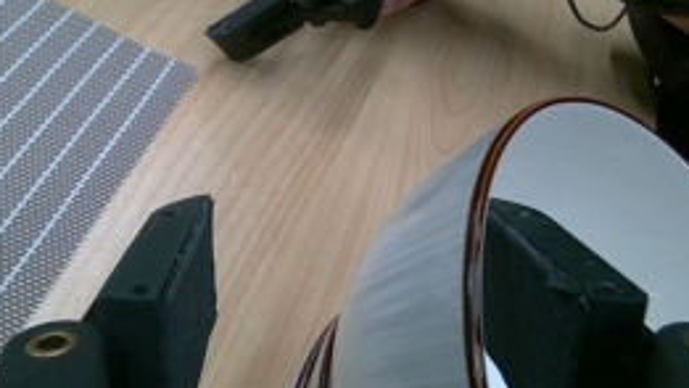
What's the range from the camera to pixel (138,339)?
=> roughly 71 millimeters
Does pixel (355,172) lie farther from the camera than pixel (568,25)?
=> no
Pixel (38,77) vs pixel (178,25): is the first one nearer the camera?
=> yes
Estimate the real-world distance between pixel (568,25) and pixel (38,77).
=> roughly 329 millimeters
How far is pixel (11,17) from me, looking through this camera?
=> roughly 235 millimeters
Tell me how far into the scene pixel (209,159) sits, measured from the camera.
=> roughly 235 millimeters
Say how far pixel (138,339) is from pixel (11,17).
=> roughly 223 millimeters
